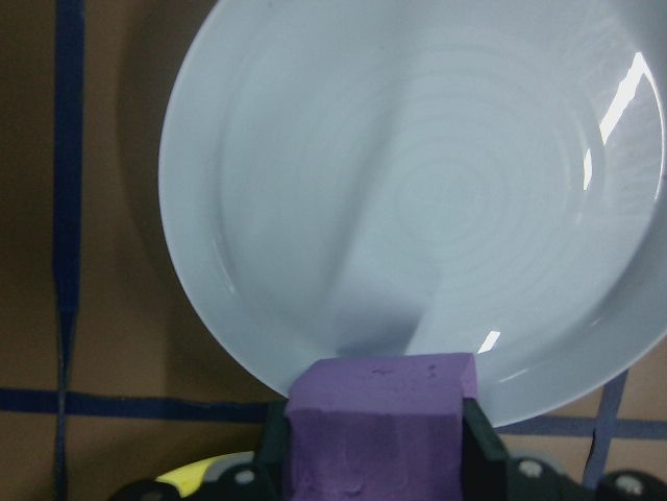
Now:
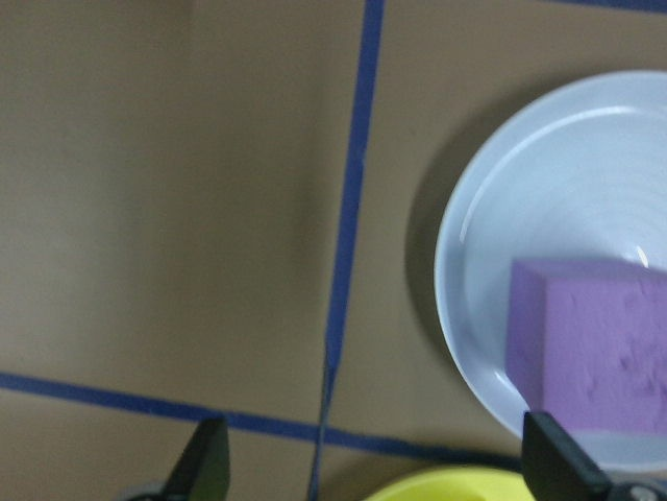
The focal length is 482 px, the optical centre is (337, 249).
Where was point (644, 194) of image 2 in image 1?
[462, 57]
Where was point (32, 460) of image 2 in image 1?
out of view
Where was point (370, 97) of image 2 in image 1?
out of view
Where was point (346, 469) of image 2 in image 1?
[102, 438]
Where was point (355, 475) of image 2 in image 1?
[116, 444]
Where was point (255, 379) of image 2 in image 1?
out of view
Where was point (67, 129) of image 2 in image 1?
out of view
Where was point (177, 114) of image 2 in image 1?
out of view
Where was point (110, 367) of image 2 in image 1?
out of view
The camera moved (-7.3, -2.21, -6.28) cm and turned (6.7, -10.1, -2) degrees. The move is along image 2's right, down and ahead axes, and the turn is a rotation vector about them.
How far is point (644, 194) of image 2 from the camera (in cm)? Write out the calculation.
In image 1: (462, 57)
Lens distortion: small
Without the rotation = (462, 57) rotated by (-6.7, 10.1, 2) degrees = (557, 116)
Parallax in x = 557 − 644 = -87 px
Pixels from centre = 557 − 337 = 220 px
Depth = (focal length × move right − pixels from centre × move ahead) / parallax = (482 × (-7.3) − 220 × (-6.28)) / (-87) = (-3518.6 − (-1381.6)) / (-87) = -2137 / (-87) = 24.6 cm
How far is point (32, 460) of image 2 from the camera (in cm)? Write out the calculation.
In image 1: out of view, so can't triangulate
Estimated depth ≈ 28.8 cm
